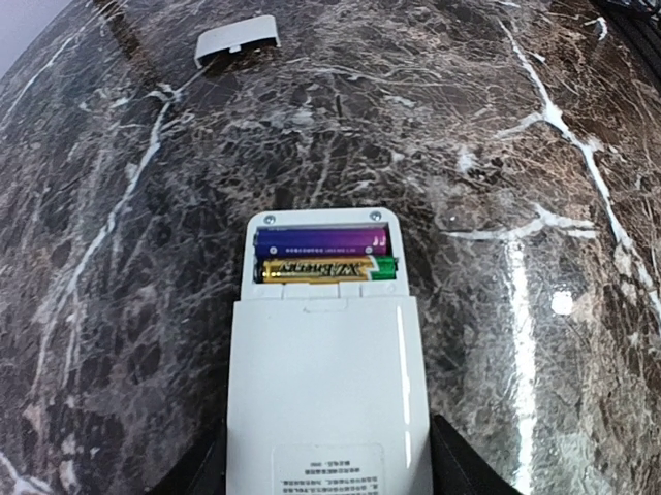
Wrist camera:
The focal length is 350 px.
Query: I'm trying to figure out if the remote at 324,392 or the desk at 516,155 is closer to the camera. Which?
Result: the remote
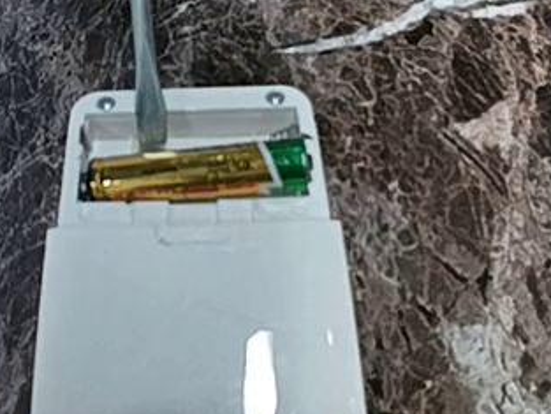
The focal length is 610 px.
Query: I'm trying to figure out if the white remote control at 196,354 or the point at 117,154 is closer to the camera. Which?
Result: the white remote control at 196,354
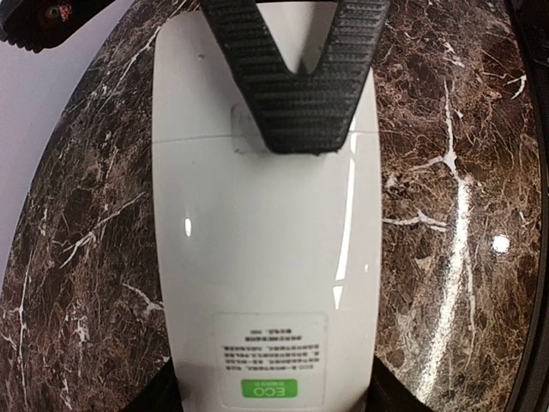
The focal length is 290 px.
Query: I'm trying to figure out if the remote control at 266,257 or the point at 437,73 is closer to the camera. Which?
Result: the remote control at 266,257
